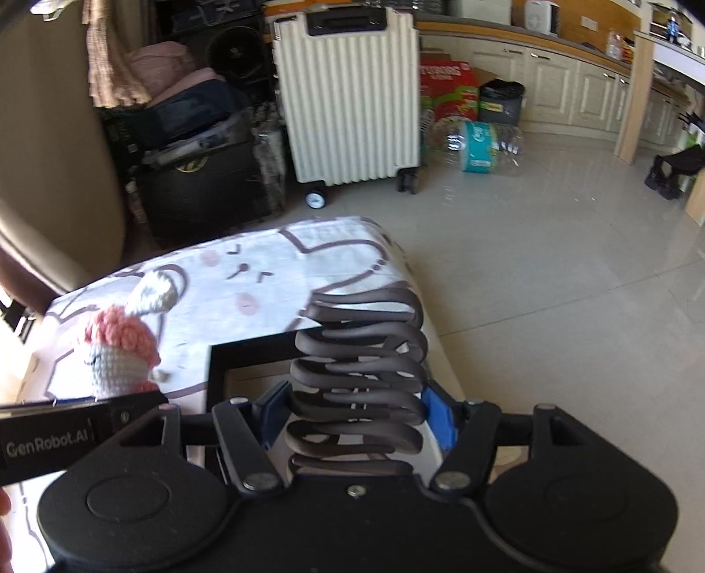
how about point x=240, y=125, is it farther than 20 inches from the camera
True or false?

true

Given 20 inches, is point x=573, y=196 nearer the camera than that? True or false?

false

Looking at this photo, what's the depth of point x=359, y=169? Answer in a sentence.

Point x=359, y=169 is at a depth of 33.0 inches.

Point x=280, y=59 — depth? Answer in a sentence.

Point x=280, y=59 sits 22.8 inches from the camera.

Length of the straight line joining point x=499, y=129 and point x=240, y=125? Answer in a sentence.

The distance of point x=499, y=129 from point x=240, y=125 is about 30.7 inches.

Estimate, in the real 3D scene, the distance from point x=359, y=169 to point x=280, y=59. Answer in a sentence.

Taking depth into account, point x=359, y=169 and point x=280, y=59 are 14.6 inches apart.

